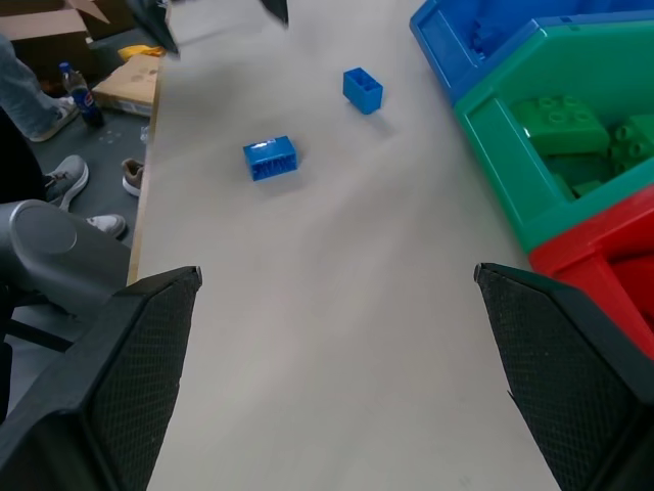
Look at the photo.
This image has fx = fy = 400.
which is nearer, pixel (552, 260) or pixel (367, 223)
Pixel (552, 260)
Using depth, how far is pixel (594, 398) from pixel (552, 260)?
0.146 m
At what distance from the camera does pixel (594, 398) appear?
0.062 m
